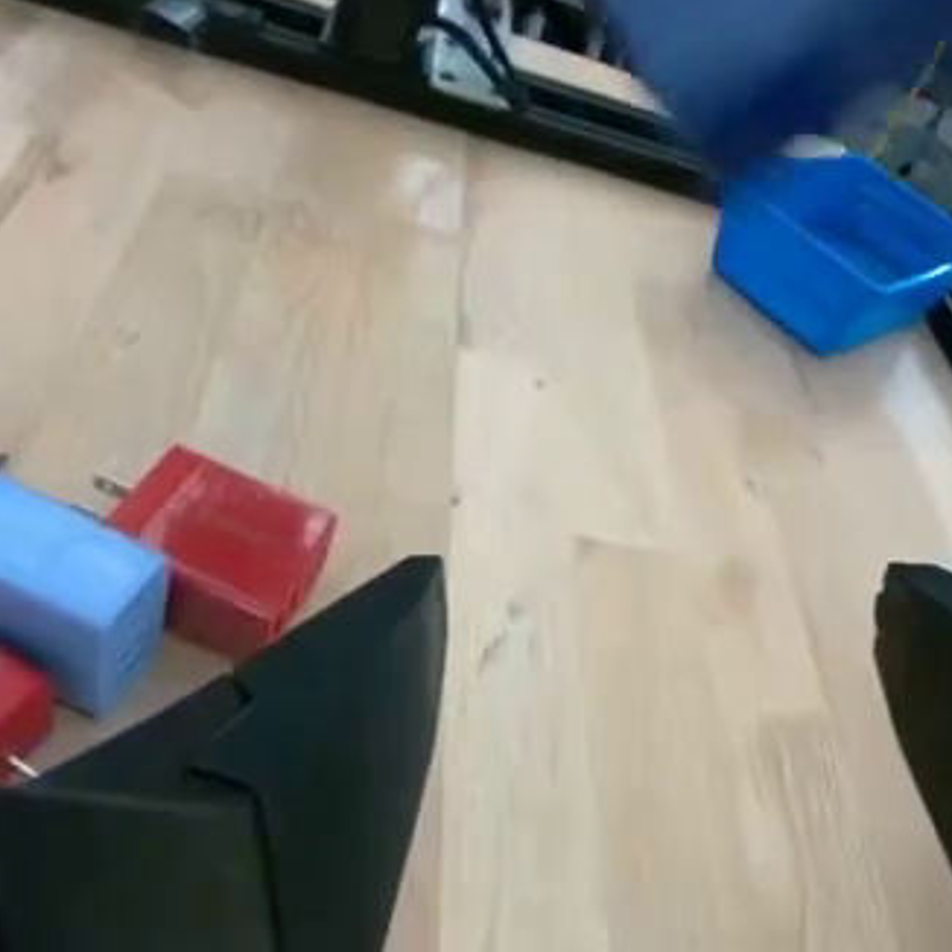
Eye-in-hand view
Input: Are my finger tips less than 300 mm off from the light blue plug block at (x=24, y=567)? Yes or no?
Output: yes
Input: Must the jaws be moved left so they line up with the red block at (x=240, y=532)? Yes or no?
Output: yes
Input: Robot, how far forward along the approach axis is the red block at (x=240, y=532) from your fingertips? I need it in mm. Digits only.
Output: 150
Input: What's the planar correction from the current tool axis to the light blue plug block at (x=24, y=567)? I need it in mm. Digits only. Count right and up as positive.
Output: [-140, -54]
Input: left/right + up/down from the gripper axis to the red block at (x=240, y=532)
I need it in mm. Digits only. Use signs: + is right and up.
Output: [-105, -68]
